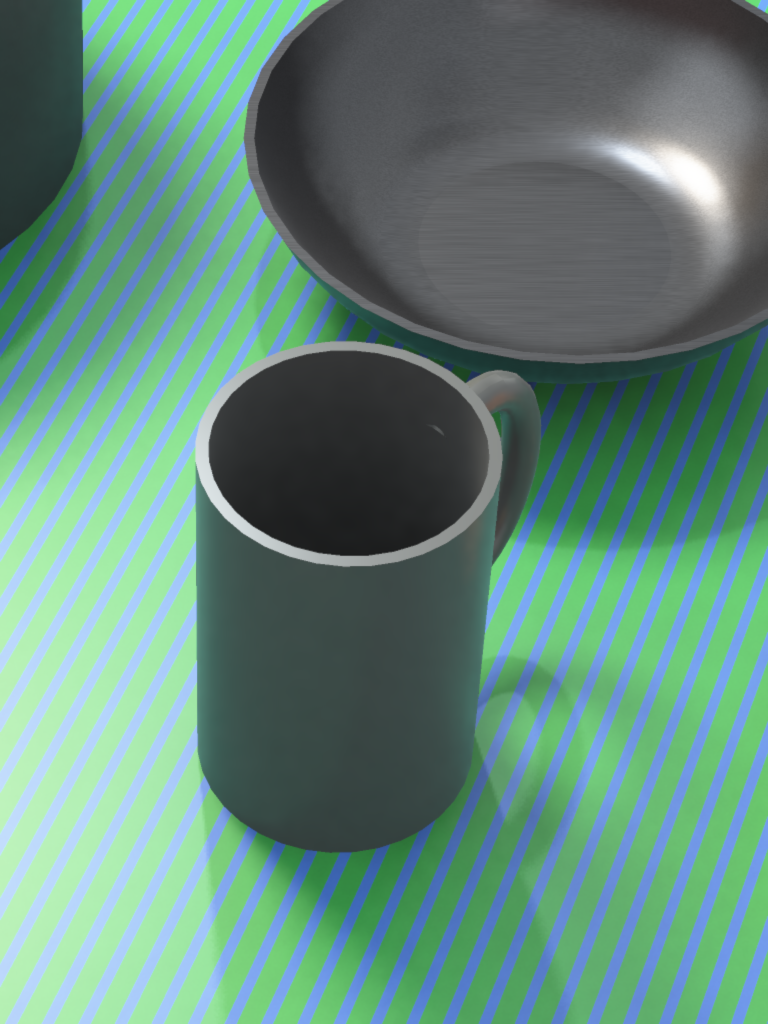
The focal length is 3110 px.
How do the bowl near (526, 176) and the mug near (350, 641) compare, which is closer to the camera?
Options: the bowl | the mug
the mug
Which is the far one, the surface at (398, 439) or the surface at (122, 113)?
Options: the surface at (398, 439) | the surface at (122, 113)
the surface at (122, 113)
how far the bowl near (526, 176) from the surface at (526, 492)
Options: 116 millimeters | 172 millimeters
172 millimeters
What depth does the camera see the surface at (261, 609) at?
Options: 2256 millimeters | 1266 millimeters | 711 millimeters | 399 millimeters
711 millimeters
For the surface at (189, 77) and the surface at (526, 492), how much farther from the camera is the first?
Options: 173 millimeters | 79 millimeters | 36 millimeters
173 millimeters
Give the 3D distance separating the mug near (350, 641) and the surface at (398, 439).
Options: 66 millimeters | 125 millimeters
66 millimeters
